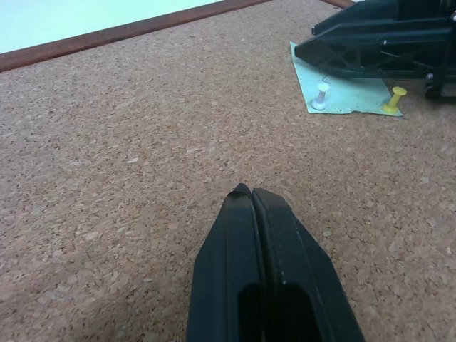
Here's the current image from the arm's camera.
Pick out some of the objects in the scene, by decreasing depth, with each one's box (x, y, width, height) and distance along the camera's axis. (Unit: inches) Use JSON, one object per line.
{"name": "light blue paper", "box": [291, 42, 111, 74], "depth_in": 6.0}
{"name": "yellow push pin", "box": [382, 86, 25, 28], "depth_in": 5.7}
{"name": "white push pin", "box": [311, 83, 20, 27], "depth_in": 5.7}

